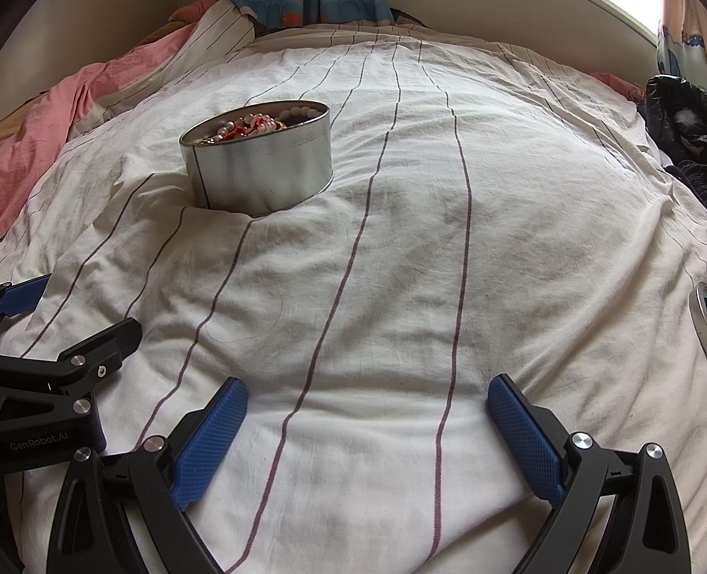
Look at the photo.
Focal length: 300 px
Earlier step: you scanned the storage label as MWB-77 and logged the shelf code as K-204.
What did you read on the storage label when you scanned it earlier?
The storage label read MWB-77.

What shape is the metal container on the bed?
It is a short, rounded cylinder.

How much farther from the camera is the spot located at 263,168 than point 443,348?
0.033 meters

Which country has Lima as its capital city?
Peru

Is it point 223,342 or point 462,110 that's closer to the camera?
Point 223,342

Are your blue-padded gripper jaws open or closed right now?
Open

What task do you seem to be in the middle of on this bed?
Possibly sorting or picking up jewellery

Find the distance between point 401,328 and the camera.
0.117 meters

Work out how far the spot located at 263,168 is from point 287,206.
0.028 meters

